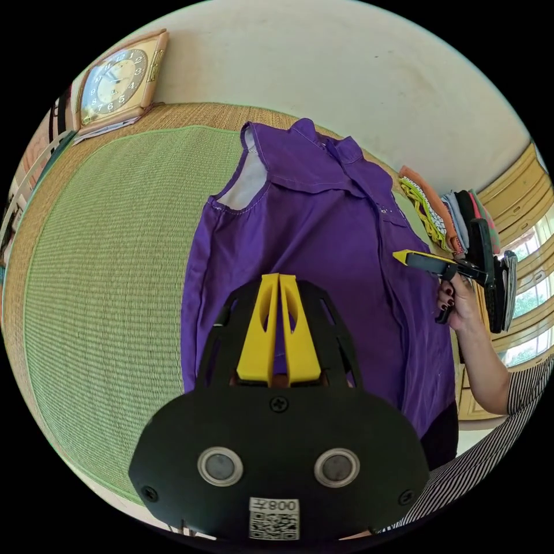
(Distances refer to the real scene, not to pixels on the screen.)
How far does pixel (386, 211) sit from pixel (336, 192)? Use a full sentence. The vector from pixel (336, 192) to pixel (386, 211) has a length of 0.183 m.
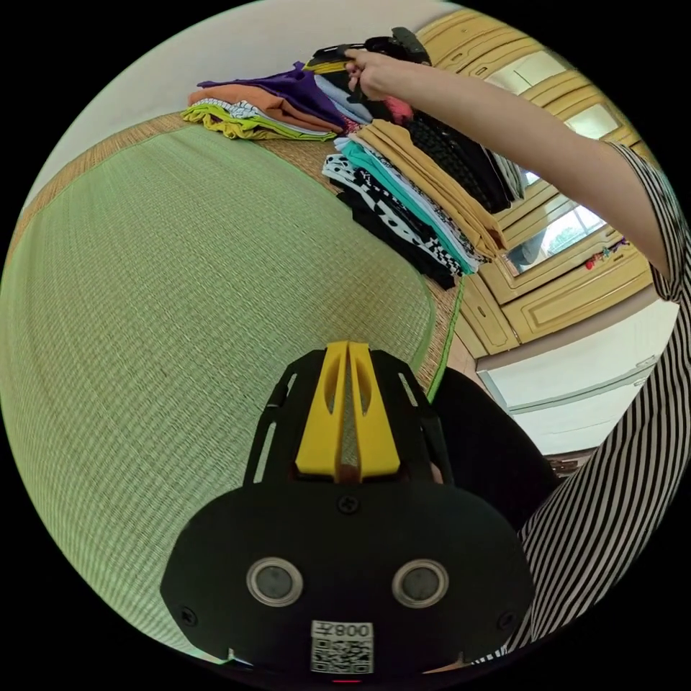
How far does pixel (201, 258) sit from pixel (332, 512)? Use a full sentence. The vector from pixel (332, 512) to pixel (201, 258) has a length of 0.168 m.
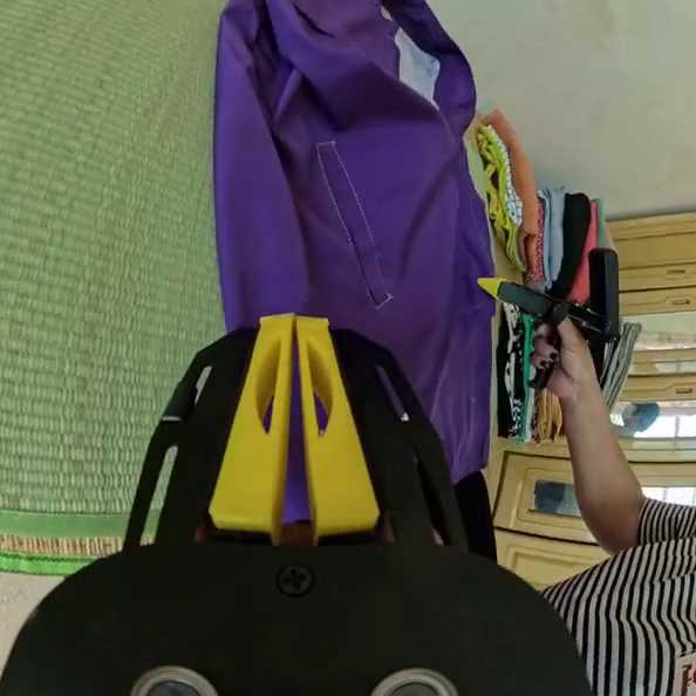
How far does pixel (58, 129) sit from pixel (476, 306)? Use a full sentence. The vector from pixel (476, 306) to pixel (58, 129) has a length of 0.607 m.
